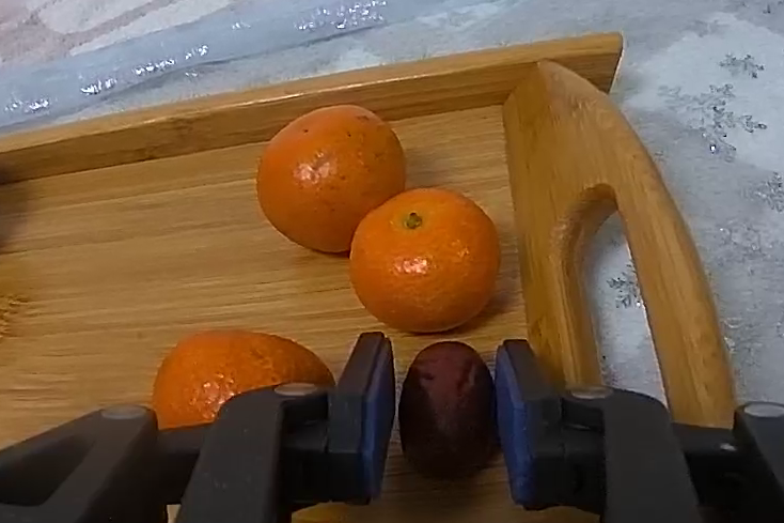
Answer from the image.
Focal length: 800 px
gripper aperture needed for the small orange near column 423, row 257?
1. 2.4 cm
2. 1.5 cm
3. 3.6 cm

3

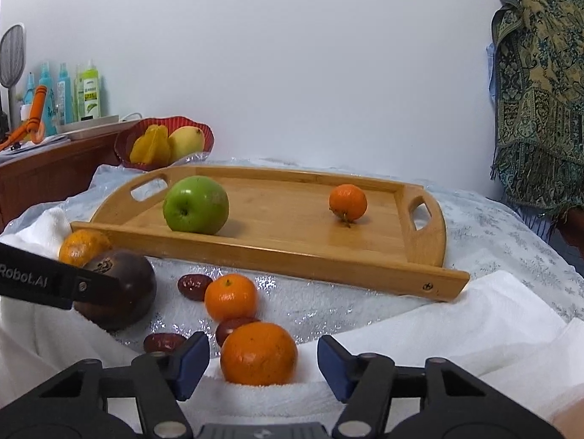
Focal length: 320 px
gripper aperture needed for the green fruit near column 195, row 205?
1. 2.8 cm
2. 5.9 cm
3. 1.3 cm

2

